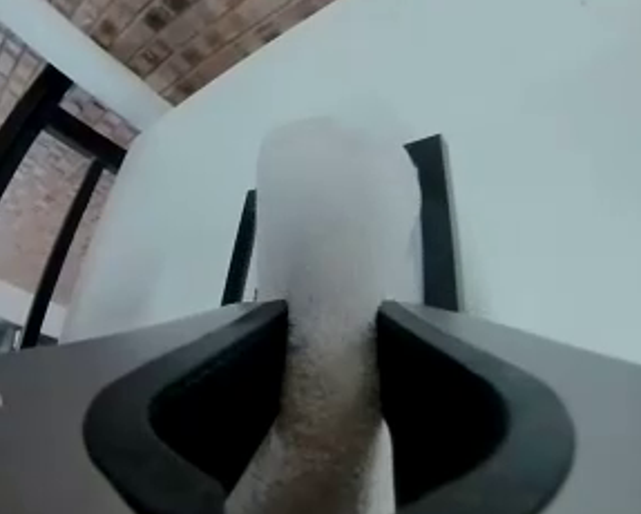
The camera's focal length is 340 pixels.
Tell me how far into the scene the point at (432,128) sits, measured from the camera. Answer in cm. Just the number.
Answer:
18.2
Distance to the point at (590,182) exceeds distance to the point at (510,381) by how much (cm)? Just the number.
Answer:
5.4
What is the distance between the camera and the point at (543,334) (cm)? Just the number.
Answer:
12.2
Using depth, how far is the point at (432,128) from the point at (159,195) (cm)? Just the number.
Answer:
32.9
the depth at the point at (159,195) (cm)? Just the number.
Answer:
38.3
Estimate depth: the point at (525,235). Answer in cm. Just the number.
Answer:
13.6
